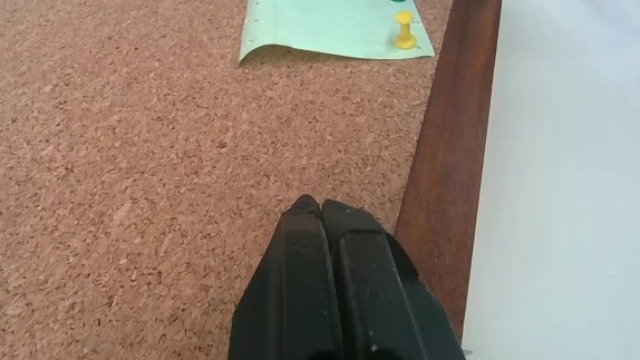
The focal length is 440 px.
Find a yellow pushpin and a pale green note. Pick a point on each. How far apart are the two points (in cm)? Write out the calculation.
Yellow pushpin: at (406, 41), depth ≈ 15.7 cm
Pale green note: at (351, 23), depth ≈ 17.0 cm
Difference in the image plane ≈ 2.1 cm
Depth difference = 17.0 - 15.7 = 1.3 cm
Straight-line distance = √(difference in the image plane² + depth difference²) = √(2.1² + 1.3²) = 2.5 cm
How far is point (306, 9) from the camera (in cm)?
17.7
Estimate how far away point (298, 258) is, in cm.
7.2
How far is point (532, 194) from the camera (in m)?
0.126
